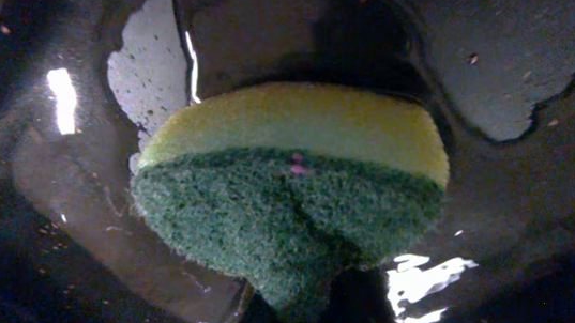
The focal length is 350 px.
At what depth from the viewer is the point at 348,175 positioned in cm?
6.1

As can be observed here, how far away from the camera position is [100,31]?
0.09 m

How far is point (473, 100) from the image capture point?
0.246ft

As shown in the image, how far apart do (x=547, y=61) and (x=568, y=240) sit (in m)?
0.05

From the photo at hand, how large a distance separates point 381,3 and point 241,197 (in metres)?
0.05

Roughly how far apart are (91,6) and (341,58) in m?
0.06

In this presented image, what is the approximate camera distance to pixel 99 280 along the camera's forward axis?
125mm

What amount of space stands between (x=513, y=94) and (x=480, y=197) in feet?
0.09

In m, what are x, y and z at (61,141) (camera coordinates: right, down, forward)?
(-0.064, -0.006, 0.102)

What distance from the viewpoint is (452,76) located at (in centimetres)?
7.4

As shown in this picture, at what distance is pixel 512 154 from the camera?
0.257ft

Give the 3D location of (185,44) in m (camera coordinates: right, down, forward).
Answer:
(-0.024, -0.028, 0.083)

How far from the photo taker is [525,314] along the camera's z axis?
0.316 feet

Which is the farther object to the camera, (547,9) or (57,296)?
(57,296)

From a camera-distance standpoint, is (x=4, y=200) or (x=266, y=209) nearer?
(x=266, y=209)

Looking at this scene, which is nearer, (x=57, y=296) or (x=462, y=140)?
(x=462, y=140)

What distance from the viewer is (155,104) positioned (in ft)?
0.30

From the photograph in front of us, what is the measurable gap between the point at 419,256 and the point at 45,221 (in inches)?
4.63

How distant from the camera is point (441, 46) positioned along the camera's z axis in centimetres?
7.1

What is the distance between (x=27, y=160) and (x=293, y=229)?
0.294 ft

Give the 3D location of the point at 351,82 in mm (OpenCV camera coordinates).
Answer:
(15, -18, 79)
